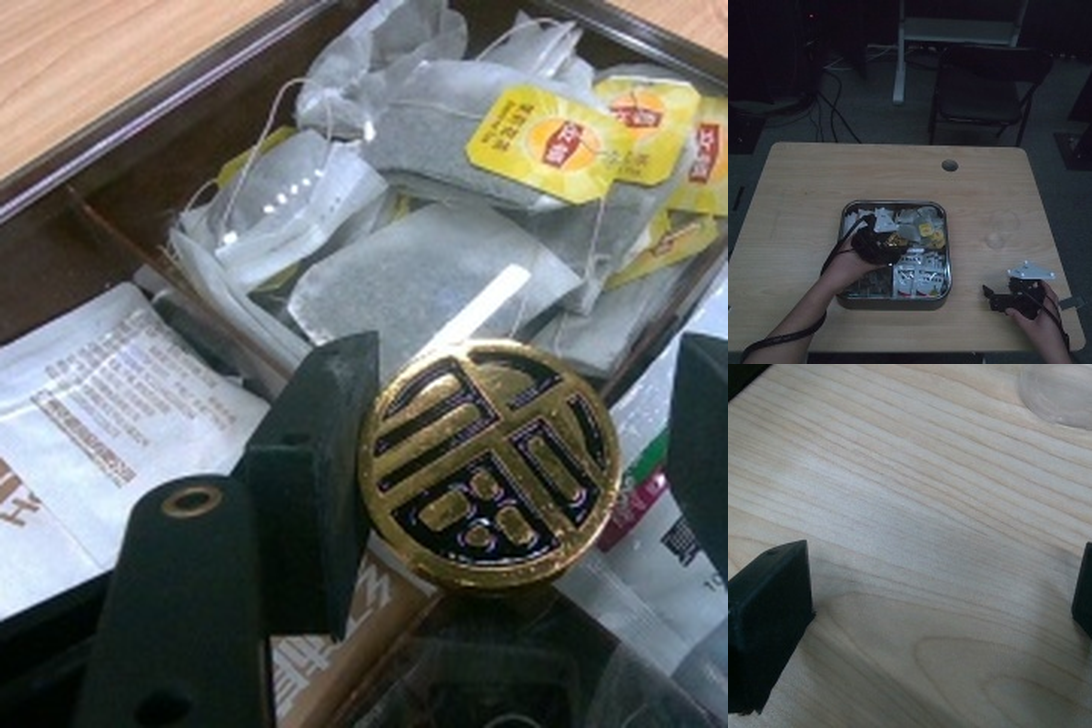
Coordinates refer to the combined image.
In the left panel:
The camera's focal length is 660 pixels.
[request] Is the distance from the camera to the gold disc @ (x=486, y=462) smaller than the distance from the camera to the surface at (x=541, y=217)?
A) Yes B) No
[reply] A) Yes
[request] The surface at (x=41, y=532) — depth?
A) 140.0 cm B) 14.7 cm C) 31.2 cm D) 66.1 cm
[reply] B) 14.7 cm
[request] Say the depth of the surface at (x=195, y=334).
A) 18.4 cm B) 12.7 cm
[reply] A) 18.4 cm
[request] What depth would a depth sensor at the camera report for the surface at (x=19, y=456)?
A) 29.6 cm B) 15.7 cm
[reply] B) 15.7 cm
